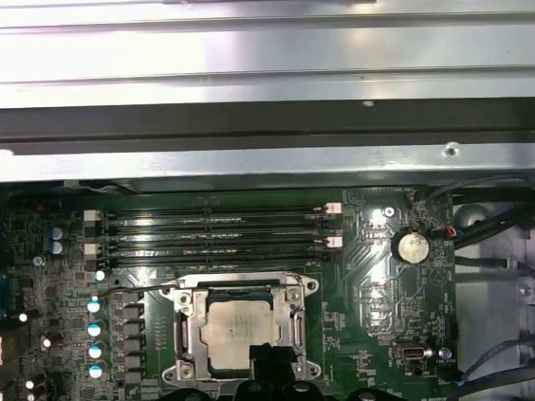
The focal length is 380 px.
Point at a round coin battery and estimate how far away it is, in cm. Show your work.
Pixel: (410, 246)
Opposite edges: (391, 246), (430, 246)
Span in pixels = 430 - 391 = 39 px
True span ≈ 2.5 cm
Distance from the camera = focal length · true span / span in pixels = 380 · 2.5 / 39 = 24.4 cm
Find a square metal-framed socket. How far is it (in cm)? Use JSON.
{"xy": [184, 336], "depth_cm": 24.2}
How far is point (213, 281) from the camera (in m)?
0.25
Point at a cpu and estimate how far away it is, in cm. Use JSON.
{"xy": [242, 334], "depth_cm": 24.0}
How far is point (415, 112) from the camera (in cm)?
9.8
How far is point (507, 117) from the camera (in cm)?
9.8
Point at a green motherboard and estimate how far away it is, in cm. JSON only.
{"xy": [363, 300], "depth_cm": 25.0}
